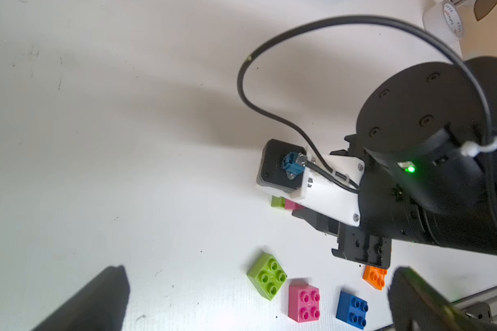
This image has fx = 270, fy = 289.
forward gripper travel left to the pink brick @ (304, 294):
13.4 centimetres
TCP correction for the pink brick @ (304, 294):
5.5 centimetres to the right and 21.3 centimetres down
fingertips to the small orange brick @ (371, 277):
36.1 centimetres
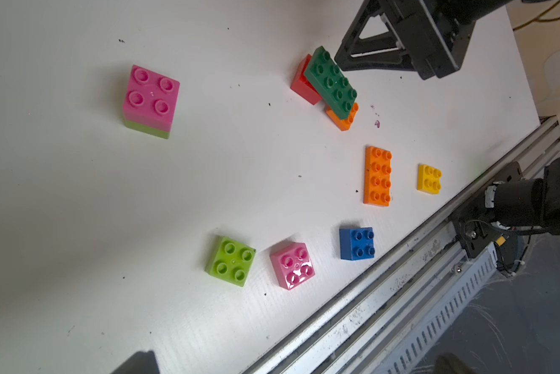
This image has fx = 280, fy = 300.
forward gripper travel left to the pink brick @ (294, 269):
14.7 centimetres
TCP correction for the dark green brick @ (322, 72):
3.0 centimetres to the right and 7.3 centimetres up
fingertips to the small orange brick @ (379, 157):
27.5 centimetres
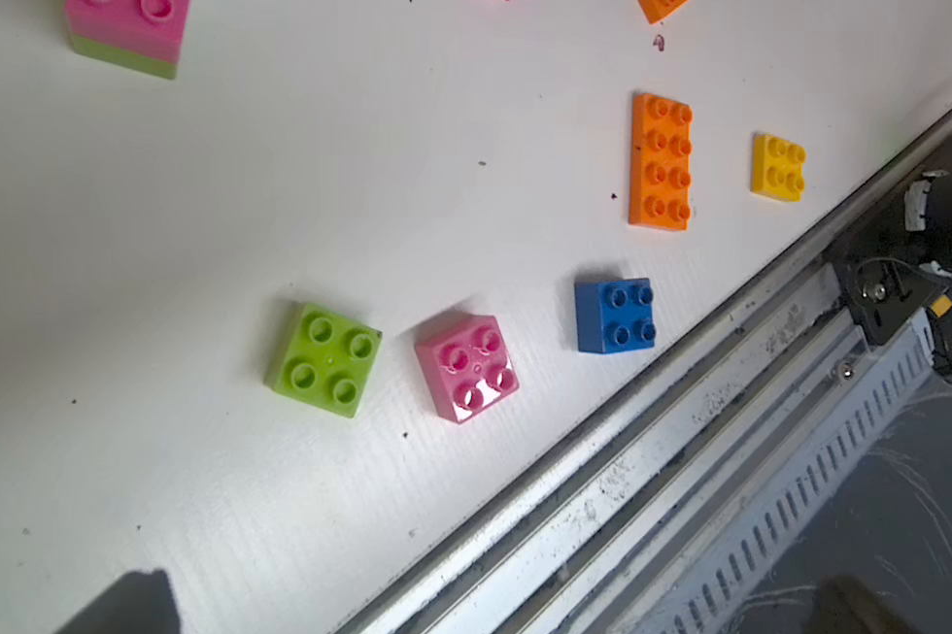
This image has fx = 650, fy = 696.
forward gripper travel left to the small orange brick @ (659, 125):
25.8 centimetres
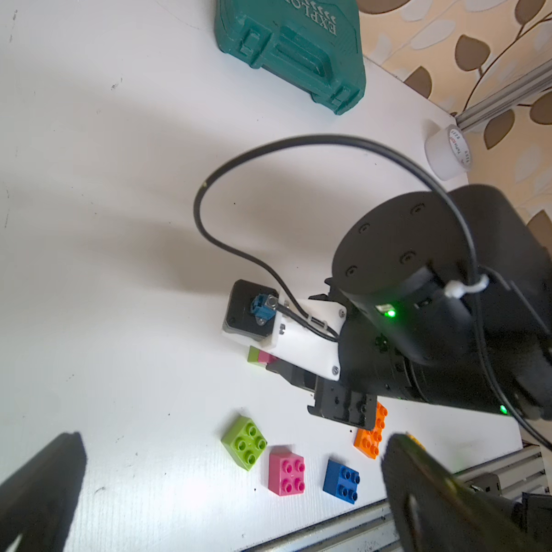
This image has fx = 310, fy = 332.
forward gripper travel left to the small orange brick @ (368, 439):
19.1 centimetres
